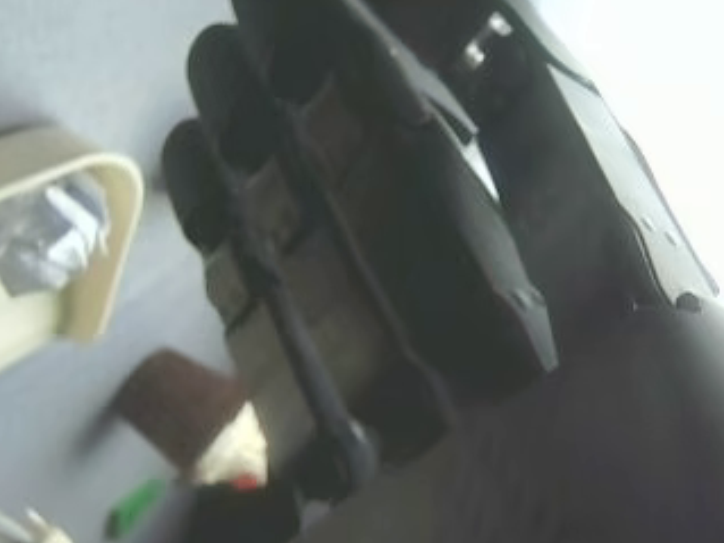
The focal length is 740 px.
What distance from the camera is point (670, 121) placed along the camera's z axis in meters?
0.298

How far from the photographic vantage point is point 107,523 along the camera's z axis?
18.53 inches

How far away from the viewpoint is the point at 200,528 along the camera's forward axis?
695 millimetres

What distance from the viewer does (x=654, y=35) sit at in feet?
0.921

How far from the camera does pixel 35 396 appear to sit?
0.291 meters

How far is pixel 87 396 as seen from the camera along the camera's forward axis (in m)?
0.336

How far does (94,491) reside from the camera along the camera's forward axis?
414 millimetres

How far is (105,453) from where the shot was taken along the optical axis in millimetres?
396

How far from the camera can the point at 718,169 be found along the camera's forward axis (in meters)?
0.299
